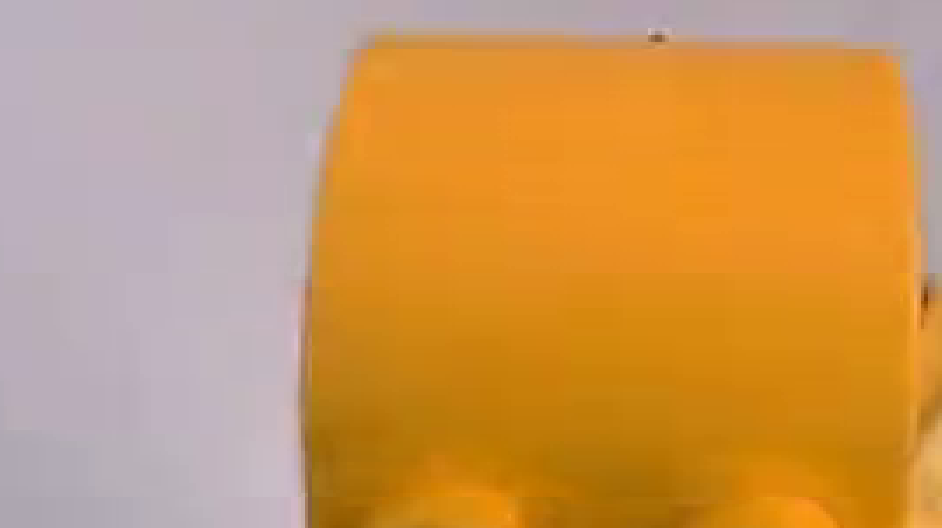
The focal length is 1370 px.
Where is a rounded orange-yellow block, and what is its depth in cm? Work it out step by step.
Location: (618, 270)
Edge pixels: (306, 492), (912, 515)
Span in pixels = √((912 - 306)² + (515 - 492)²) = 606 px
Real span ≈ 3.3 cm
Distance from the camera = focal length × real span / span in pixels = 1370 × 3.3 / 606 = 7.5 cm
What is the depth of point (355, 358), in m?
0.075
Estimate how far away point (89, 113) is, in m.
0.248
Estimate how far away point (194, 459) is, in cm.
23.3
